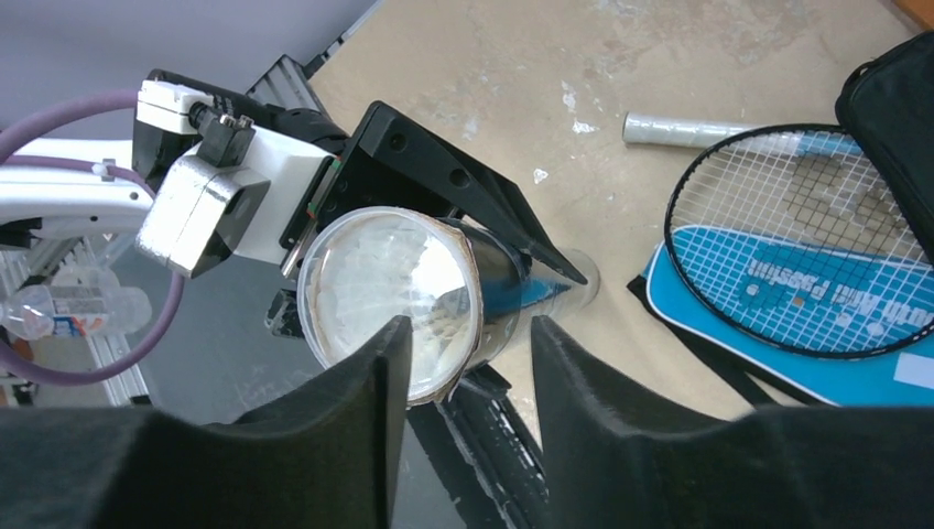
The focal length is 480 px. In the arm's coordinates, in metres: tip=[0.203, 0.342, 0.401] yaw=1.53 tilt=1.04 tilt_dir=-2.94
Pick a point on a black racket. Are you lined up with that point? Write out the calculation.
Black racket: pixel (799, 258)
Spot straight below the gripper: (482, 320)
Error right in the picture ≈ 0.170 m
Error up in the picture ≈ 0.053 m
Picture right, in the arm's axes = (cos(yaw), sin(yaw)) = (cos(1.53), sin(1.53)) = (0.041, 0.999)
Picture up, in the arm's axes = (-sin(yaw), cos(yaw)) = (-0.999, 0.041)
Move = error right * picture right + error up * picture up = 0.170 * (0.041, 0.999) + 0.053 * (-0.999, 0.041) = (-0.046, 0.172) m
Target = tip + move = (0.203, 0.342) + (-0.046, 0.172) = (0.157, 0.514) m
Length of the move = sqrt((-0.046)^2 + 0.172^2) = 0.178 m
Lined up (within 0.02 m)? 0.178 >= 0.02, so no
